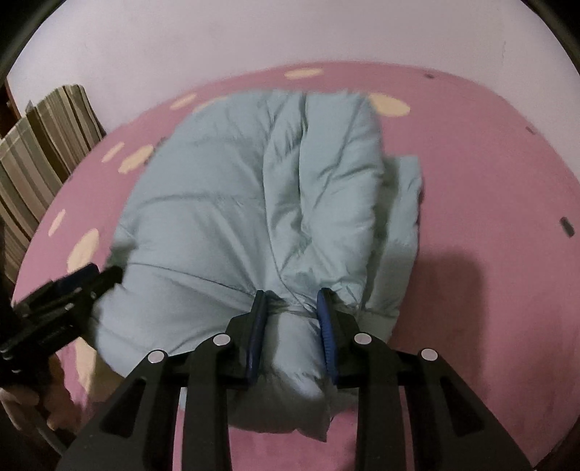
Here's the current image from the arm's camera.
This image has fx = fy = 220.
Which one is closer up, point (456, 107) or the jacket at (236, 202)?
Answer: jacket at (236, 202)
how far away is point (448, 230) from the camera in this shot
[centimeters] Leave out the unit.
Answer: 16.8
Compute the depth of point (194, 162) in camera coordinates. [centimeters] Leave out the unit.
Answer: 15.0
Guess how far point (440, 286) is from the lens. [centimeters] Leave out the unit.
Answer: 14.5
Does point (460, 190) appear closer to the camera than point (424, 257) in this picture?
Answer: No
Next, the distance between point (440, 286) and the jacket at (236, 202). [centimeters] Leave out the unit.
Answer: 16.3
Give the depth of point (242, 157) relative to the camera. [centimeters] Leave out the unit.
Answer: 14.9
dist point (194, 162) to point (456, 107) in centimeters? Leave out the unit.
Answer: 50.7
